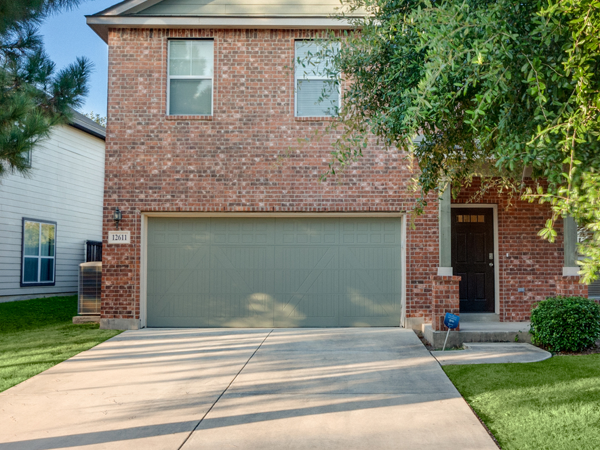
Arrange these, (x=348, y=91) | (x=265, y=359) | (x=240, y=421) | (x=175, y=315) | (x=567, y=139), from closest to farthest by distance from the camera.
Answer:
1. (x=567, y=139)
2. (x=240, y=421)
3. (x=348, y=91)
4. (x=265, y=359)
5. (x=175, y=315)

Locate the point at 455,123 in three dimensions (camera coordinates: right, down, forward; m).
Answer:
(1.41, -0.92, 5.35)

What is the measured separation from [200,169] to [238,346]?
11.8 feet

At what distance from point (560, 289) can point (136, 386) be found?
6882 mm

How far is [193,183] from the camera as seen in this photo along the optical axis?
11.4 meters

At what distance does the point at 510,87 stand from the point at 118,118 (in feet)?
29.6

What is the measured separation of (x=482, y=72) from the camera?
4.05 m

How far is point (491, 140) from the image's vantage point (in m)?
4.87

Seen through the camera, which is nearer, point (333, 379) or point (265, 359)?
point (333, 379)

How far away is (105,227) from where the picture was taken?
11.5 m

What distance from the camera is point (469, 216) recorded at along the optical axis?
12.0m

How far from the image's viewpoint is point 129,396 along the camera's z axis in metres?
6.58

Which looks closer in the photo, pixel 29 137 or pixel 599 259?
pixel 599 259

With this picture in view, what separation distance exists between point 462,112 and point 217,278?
7150 millimetres

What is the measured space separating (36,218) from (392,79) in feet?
47.4

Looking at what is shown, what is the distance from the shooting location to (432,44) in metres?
4.11

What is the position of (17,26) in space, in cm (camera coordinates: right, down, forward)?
(-305, -217, 698)

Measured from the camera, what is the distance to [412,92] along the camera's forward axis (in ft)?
14.5

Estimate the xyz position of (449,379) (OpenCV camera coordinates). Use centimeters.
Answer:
(178, 185, 702)

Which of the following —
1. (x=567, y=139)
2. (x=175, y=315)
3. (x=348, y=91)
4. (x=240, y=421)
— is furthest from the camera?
(x=175, y=315)

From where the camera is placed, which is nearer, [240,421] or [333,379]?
[240,421]

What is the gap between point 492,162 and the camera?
6.23 meters

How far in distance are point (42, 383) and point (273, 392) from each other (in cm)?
274
